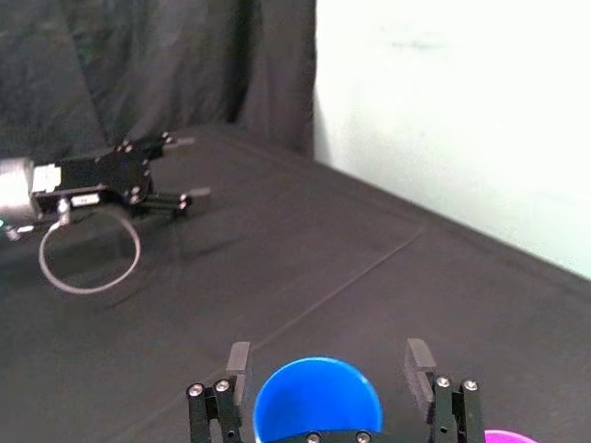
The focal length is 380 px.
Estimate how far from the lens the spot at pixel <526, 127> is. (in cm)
I'd say 62.9 cm.
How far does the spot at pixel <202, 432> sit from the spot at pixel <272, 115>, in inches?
I get 33.2 in.
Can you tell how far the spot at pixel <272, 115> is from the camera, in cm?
It's about 91.3 cm away.
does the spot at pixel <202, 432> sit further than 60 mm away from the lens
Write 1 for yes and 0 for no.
1
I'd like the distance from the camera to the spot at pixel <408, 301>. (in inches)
That's 14.8 in.
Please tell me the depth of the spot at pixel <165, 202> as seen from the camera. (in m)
Estimated at 0.352 m.
